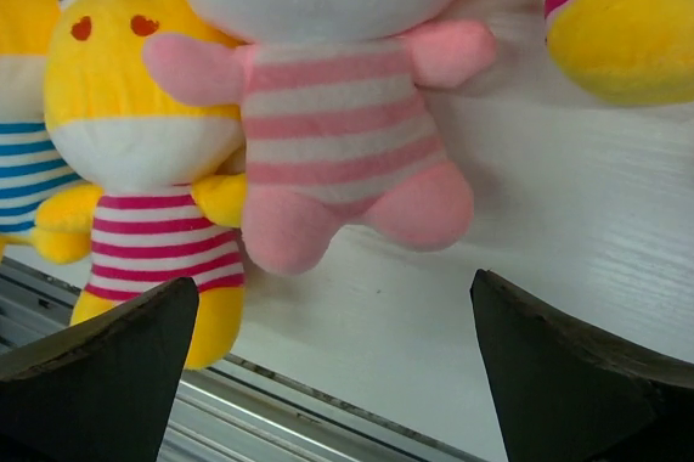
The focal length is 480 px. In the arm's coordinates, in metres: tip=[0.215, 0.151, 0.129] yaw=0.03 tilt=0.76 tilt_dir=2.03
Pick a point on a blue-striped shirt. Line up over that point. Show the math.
Blue-striped shirt: pixel (11, 164)
Going straight down, the gripper lands at: (390, 241)
Error right in the image ≈ -0.218 m
Error up in the image ≈ 0.031 m
Image right, in the arm's axes = (cos(yaw), sin(yaw)) = (cos(0.03), sin(0.03)) = (1.000, 0.030)
Image up, in the arm's axes = (-sin(yaw), cos(yaw)) = (-0.030, 1.000)
Move = error right × image right + error up × image up = -0.218 × (1.000, 0.030) + 0.031 × (-0.030, 1.000) = (-0.219, 0.024) m
Target = tip + move = (0.215, 0.151) + (-0.219, 0.024) = (-0.004, 0.175) m
Length of the move = √((-0.219)² + 0.024²) = 0.220 m
Already lined up (within 0.02 m)? 0.220 ≥ 0.02, so no
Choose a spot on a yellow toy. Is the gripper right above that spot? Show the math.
Yellow toy: pixel (159, 215)
Going straight down, the gripper lands at: (390, 241)
Error right in the image ≈ -0.114 m
Error up in the image ≈ 0.006 m
Image right, in the arm's axes = (cos(yaw), sin(yaw)) = (cos(0.03), sin(0.03)) = (1.000, 0.030)
Image up, in the arm's axes = (-sin(yaw), cos(yaw)) = (-0.030, 1.000)
Move = error right × image right + error up × image up = -0.114 × (1.000, 0.030) + 0.006 × (-0.030, 1.000) = (-0.114, 0.003) m
Target = tip + move = (0.215, 0.151) + (-0.114, 0.003) = (0.101, 0.154) m
Length of the move = √((-0.114)² + 0.003²) = 0.114 m
Lined up (within 0.02 m)? 0.114 ≥ 0.02, so no
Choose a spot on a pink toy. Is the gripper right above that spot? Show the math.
Pink toy: pixel (332, 5)
Going straight down, the gripper lands at: (390, 241)
Error right in the image ≈ -0.012 m
Error up in the image ≈ 0.088 m
Image right, in the arm's axes = (cos(yaw), sin(yaw)) = (cos(0.03), sin(0.03)) = (1.000, 0.030)
Image up, in the arm's axes = (-sin(yaw), cos(yaw)) = (-0.030, 1.000)
Move = error right × image right + error up × image up = -0.012 × (1.000, 0.030) + 0.088 × (-0.030, 1.000) = (-0.015, 0.088) m
Target = tip + move = (0.215, 0.151) + (-0.015, 0.088) = (0.200, 0.239) m
Length of the move = √((-0.015)² + 0.088²) = 0.089 m
Lined up (within 0.02 m)? 0.089 ≥ 0.02, so no
